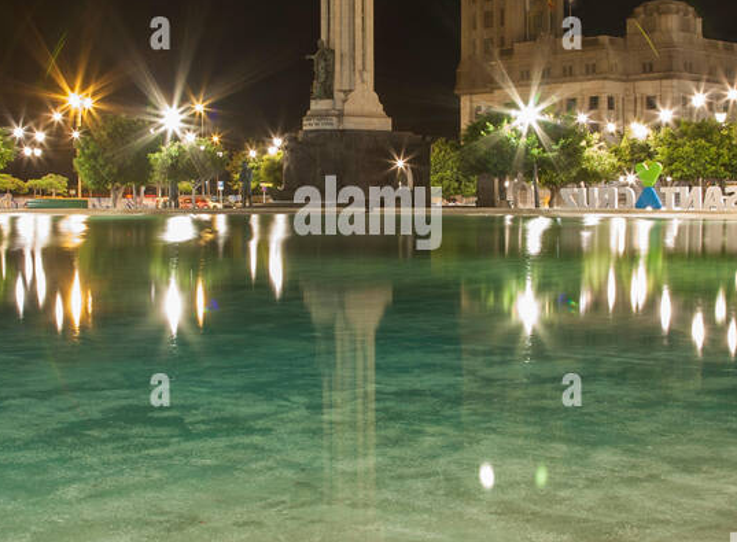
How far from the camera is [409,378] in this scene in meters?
12.0

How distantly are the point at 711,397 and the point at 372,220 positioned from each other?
49739 millimetres

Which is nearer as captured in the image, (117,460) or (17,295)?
(117,460)

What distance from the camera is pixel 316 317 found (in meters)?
17.5

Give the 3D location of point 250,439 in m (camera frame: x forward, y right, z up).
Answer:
(9.20, -0.88, -1.26)

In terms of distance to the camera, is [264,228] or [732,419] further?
[264,228]

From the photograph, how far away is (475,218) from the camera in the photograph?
67.8 meters

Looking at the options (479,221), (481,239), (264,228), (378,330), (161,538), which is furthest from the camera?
(479,221)

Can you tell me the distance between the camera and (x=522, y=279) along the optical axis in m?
24.6

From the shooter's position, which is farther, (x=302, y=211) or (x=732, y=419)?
(x=302, y=211)

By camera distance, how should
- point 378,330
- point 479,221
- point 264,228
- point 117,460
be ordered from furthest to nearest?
point 479,221
point 264,228
point 378,330
point 117,460

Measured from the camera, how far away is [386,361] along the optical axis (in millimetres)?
13167

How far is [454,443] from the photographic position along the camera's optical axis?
9056 millimetres

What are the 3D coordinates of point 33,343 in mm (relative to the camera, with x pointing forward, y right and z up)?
(14822, -4015, -874)

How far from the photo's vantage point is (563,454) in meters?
8.71

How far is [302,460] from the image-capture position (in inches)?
336

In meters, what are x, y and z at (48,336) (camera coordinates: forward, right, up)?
(15.49, -4.01, -0.83)

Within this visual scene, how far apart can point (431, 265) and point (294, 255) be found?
5071mm

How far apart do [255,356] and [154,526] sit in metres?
6.75

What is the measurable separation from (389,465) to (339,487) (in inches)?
27.2

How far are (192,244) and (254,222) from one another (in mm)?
20812

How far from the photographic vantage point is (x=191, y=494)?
24.9 feet

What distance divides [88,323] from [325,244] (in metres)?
21.4
